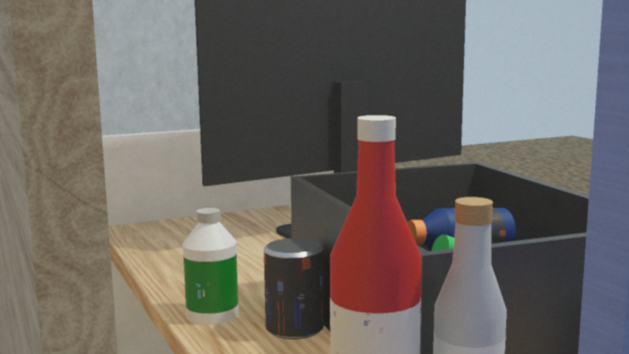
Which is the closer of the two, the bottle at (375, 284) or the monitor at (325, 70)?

The bottle

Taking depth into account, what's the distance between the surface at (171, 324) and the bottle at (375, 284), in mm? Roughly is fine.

454 millimeters

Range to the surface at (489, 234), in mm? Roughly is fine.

610 millimeters

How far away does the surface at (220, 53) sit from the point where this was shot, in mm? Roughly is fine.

1194 millimeters

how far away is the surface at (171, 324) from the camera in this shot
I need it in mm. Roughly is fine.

960 millimeters

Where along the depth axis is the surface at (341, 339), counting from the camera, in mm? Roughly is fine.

608 millimeters

